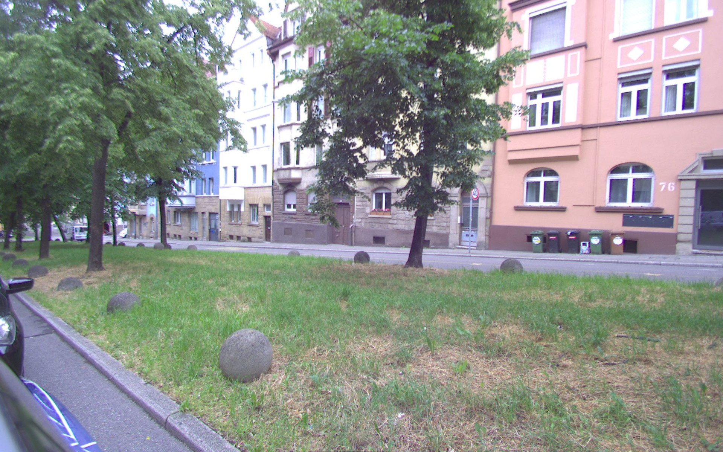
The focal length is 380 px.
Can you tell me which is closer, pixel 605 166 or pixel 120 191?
pixel 605 166

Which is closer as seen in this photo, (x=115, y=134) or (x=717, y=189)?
(x=115, y=134)

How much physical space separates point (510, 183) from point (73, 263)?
59.5 feet

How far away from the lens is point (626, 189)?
1497 cm

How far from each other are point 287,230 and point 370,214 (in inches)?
323

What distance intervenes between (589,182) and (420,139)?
33.3 feet

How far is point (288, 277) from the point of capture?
306 inches

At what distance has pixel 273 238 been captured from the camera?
29.9 meters

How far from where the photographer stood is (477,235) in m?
18.9

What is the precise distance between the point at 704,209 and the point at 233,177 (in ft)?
99.8

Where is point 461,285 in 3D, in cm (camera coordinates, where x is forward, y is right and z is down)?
(657, 185, 104)

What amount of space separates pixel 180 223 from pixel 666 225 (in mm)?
42711

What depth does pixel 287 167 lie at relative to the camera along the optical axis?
28289 mm

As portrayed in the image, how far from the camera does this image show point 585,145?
50.3 ft

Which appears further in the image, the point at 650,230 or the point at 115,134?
the point at 650,230

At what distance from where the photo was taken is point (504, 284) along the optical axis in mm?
6396

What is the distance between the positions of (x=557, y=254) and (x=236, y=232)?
2662 centimetres

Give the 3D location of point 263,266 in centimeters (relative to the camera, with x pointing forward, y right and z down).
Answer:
(1012, -248, 111)

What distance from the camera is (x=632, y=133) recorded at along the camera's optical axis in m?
14.3

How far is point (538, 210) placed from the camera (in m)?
16.7

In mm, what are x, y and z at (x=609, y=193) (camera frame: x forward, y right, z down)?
(15028, 10123, -1220)

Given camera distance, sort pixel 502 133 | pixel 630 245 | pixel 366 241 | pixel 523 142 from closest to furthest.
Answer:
pixel 502 133 → pixel 630 245 → pixel 523 142 → pixel 366 241

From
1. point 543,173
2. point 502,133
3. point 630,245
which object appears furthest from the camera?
point 543,173
